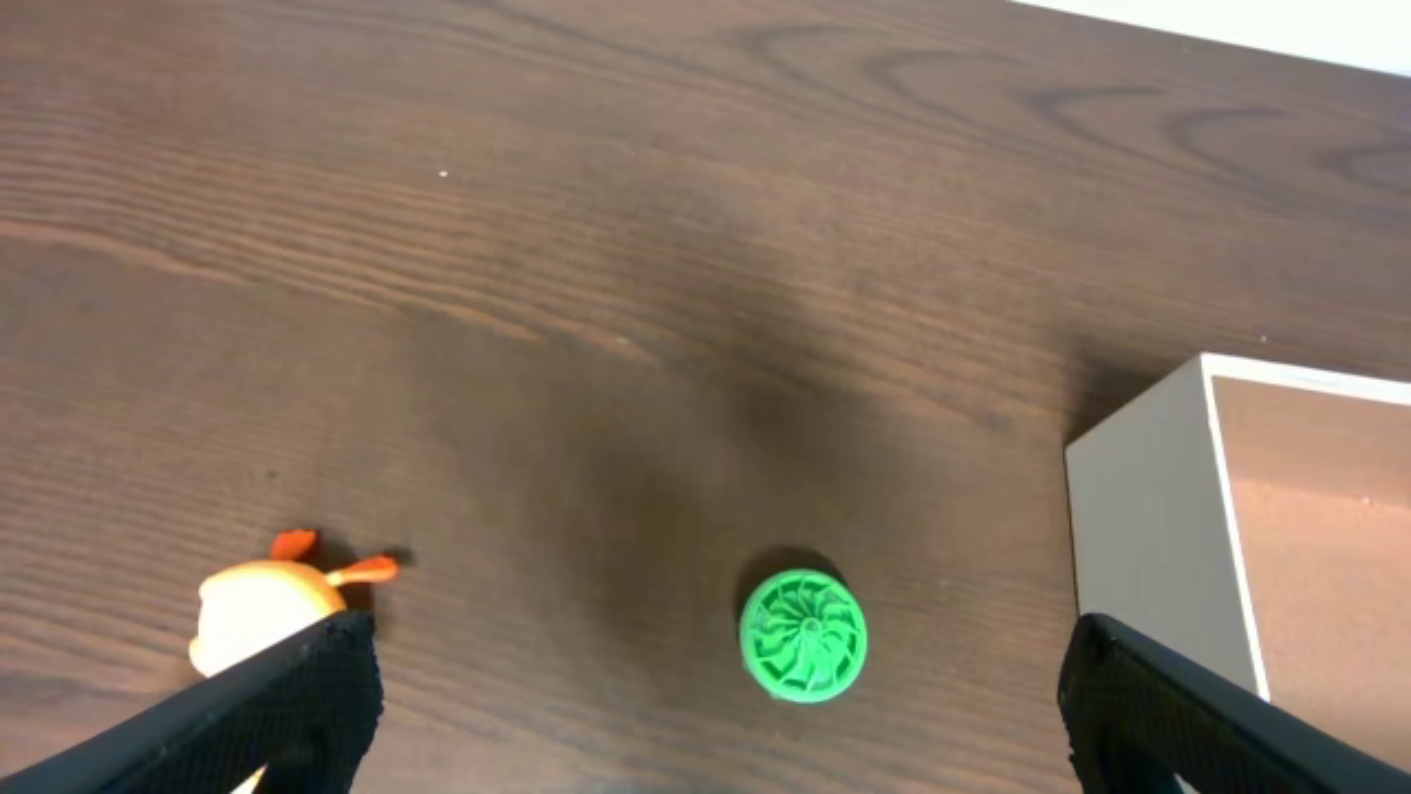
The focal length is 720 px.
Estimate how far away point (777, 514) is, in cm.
33.5
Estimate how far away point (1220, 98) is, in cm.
48.5
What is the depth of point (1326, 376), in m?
0.27
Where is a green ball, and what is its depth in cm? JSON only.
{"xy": [801, 620], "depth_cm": 28.9}
